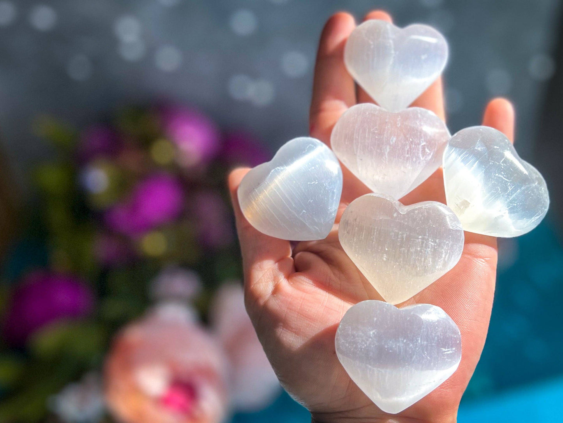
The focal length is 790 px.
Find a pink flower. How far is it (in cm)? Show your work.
Pixel: (243, 352)
Edges: (223, 285), (261, 408)
Apparent size = √((261 - 223)² + (408 - 285)²) = 129 px
True size ≈ 7.1 cm
Distance = focal length · true size / apparent size = 790 · 7.1 / 129 = 43.5 cm
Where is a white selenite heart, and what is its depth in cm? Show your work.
Pixel: (397, 351)
Edges: (335, 345), (460, 356)
Apparent size = √((460 - 335)² + (356 - 345)²) = 125 px
True size ≈ 4.9 cm
Distance = focal length · true size / apparent size = 790 · 4.9 / 125 = 31.0 cm
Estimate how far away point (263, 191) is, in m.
0.339
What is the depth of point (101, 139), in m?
0.476
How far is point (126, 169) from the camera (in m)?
0.460
